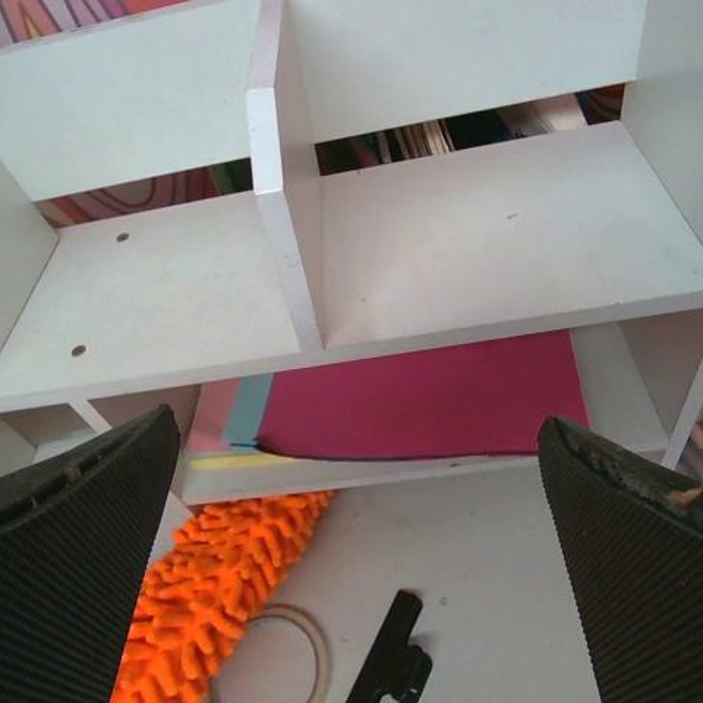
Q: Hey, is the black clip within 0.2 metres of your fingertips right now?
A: no
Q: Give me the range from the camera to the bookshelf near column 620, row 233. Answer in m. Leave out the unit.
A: 0.282
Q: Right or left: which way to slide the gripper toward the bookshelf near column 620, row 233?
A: right
